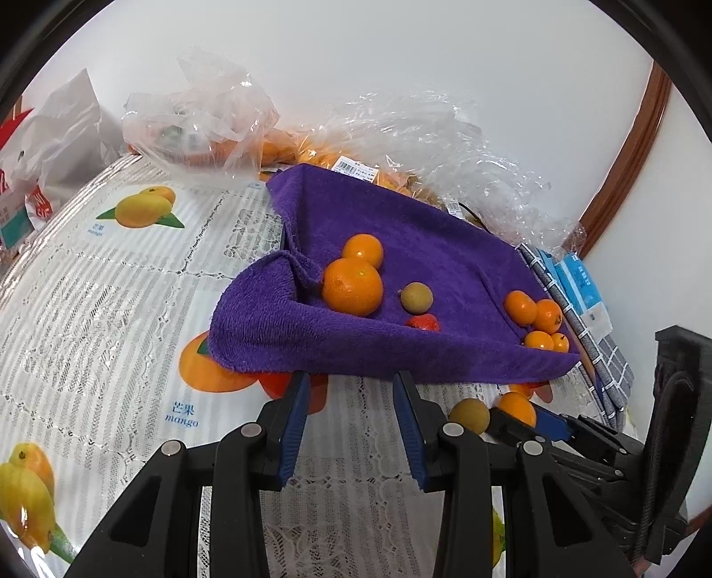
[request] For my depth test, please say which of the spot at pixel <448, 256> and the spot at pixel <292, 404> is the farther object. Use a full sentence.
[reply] In this photo, of the spot at pixel <448, 256> and the spot at pixel <292, 404>, the more distant one is the spot at pixel <448, 256>.
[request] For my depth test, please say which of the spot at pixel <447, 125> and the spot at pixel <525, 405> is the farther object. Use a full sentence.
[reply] In this photo, of the spot at pixel <447, 125> and the spot at pixel <525, 405>, the more distant one is the spot at pixel <447, 125>.
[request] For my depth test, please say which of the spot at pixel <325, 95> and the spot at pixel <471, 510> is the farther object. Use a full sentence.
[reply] In this photo, of the spot at pixel <325, 95> and the spot at pixel <471, 510>, the more distant one is the spot at pixel <325, 95>.
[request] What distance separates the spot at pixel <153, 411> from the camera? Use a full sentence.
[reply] From the lens, the spot at pixel <153, 411> is about 9.8 cm away.
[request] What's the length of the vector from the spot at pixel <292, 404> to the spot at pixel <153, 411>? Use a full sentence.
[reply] The distance of the spot at pixel <292, 404> from the spot at pixel <153, 411> is about 7.5 cm.
